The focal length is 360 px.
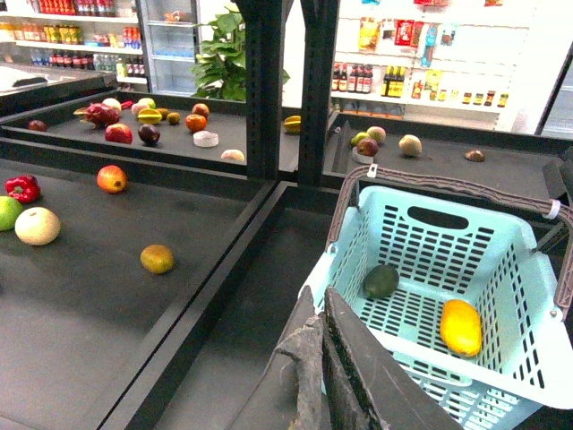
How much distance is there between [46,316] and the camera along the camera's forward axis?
0.635 m

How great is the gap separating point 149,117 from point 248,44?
934mm

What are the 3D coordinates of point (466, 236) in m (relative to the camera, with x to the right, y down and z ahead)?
(0.329, 0.031, 0.647)

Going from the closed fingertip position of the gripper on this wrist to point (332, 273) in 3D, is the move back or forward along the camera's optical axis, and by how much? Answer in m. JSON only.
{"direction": "forward", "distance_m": 0.400}

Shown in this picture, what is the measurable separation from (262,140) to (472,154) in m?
0.925

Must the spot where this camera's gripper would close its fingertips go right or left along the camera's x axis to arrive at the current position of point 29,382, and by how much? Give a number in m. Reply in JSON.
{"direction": "left", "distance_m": 0.387}

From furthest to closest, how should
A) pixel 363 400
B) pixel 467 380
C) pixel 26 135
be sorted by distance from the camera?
pixel 26 135 > pixel 467 380 > pixel 363 400

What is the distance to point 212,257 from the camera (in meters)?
0.702

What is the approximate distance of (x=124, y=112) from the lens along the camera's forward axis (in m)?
1.778

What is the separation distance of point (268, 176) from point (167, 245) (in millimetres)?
342

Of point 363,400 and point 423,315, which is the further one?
point 423,315

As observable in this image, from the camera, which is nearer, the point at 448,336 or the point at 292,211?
the point at 448,336

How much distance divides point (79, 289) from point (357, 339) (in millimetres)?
756

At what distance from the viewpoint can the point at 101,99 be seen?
1800 millimetres

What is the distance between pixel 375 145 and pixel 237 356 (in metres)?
1.009

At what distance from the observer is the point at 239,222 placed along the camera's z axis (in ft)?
2.696

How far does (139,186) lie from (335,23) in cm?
70.7

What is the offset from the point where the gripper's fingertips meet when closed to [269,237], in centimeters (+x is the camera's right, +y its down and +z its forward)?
(-4.8, 2.3, 77.0)

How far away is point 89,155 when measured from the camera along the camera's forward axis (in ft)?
3.629

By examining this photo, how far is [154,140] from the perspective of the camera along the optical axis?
4.612 ft

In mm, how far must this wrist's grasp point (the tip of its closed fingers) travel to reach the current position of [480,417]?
416

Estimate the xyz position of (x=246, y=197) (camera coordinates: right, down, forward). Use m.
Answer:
(-0.110, -0.062, 1.010)

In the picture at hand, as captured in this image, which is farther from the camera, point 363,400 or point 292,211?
point 292,211

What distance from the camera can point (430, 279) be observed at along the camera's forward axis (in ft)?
2.326

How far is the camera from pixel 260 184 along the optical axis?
3.234ft

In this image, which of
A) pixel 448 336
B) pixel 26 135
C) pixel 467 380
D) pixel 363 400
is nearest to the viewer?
pixel 363 400

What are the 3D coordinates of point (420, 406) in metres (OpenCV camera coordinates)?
(0.022, 0.031, 0.059)
